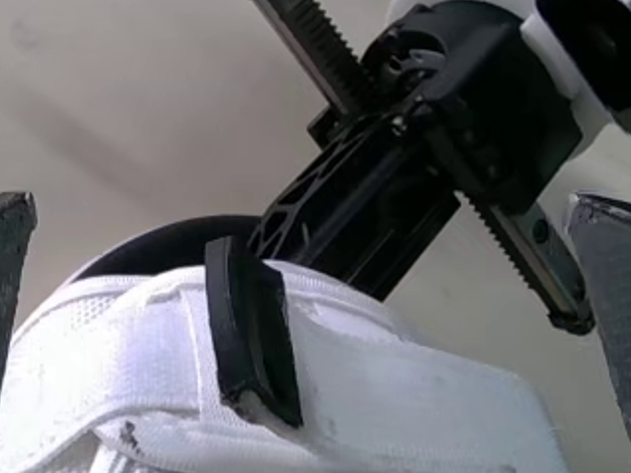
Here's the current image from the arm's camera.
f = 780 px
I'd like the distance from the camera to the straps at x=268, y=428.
105 mm

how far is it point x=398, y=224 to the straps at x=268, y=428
88 mm

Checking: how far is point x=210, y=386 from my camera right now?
107 mm

